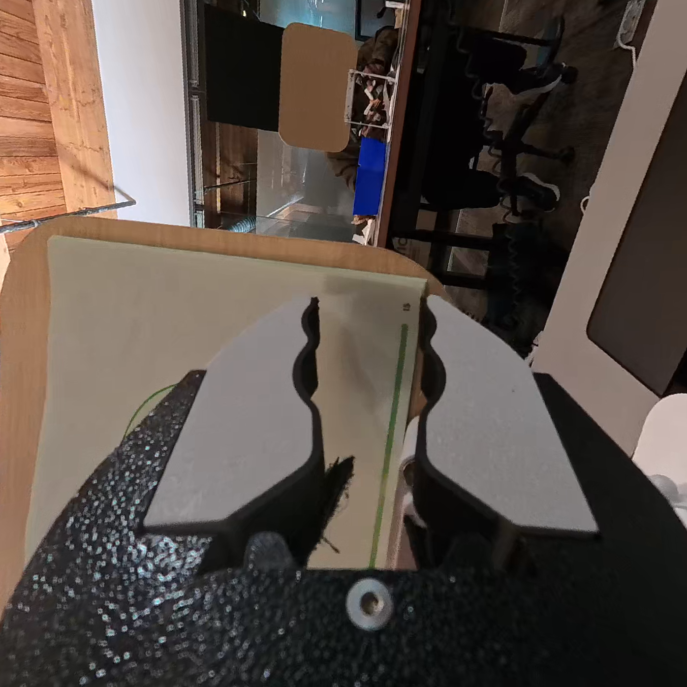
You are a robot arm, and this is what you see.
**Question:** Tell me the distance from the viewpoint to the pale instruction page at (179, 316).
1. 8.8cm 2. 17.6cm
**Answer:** 2. 17.6cm

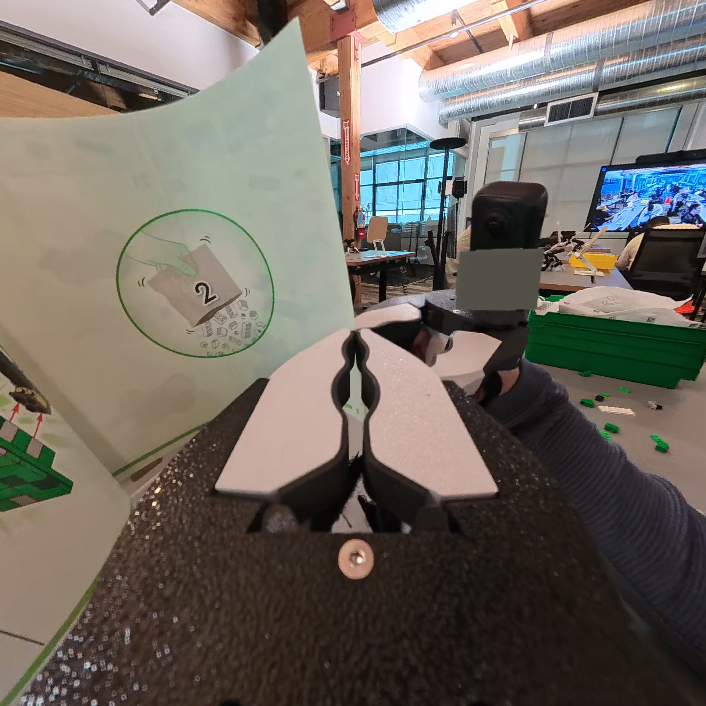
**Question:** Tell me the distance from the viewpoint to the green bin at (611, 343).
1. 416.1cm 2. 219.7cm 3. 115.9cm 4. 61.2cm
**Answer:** 4. 61.2cm

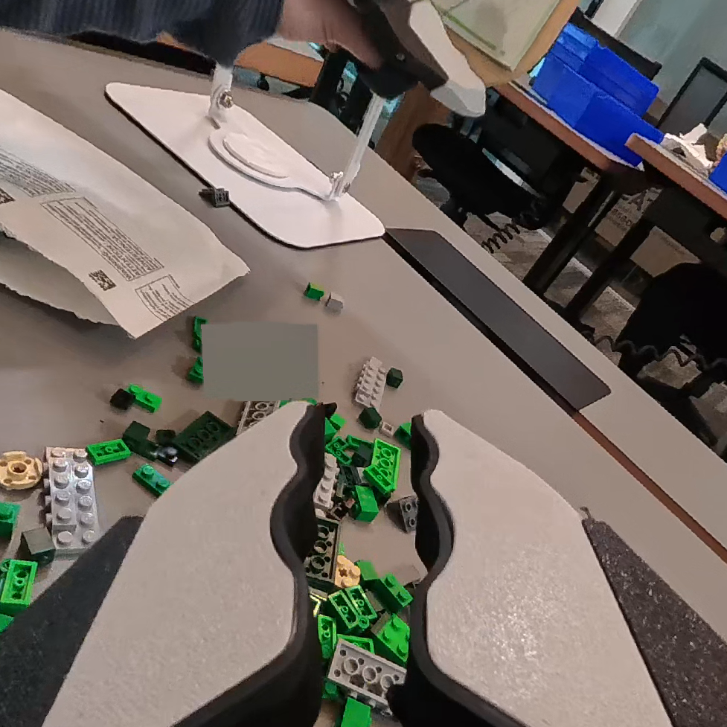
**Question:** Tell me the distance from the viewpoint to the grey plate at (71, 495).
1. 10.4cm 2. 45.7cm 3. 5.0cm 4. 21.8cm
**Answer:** 4. 21.8cm

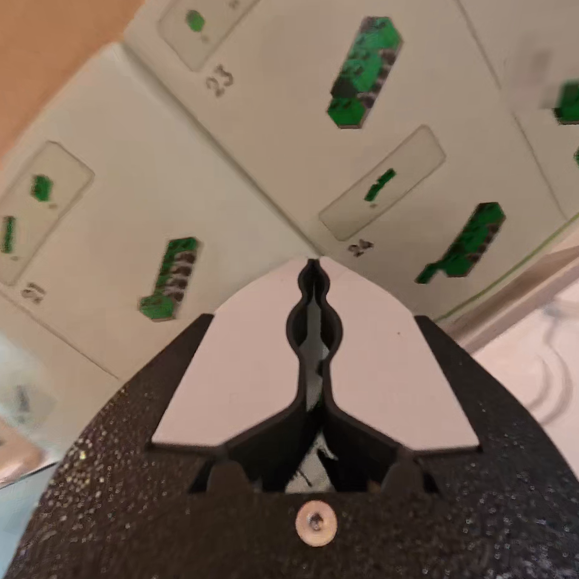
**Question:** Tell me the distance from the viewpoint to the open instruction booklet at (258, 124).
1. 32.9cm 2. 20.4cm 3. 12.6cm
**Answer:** 3. 12.6cm

